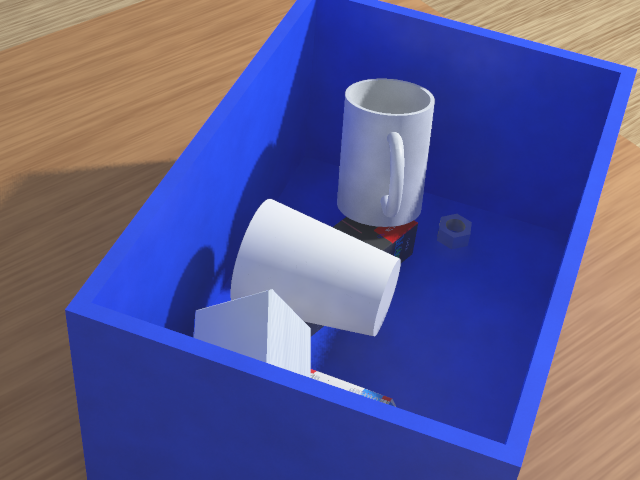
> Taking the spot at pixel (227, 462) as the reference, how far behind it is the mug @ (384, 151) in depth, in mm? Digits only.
166
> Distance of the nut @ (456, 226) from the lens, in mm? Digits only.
925
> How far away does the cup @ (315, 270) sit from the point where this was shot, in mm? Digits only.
742
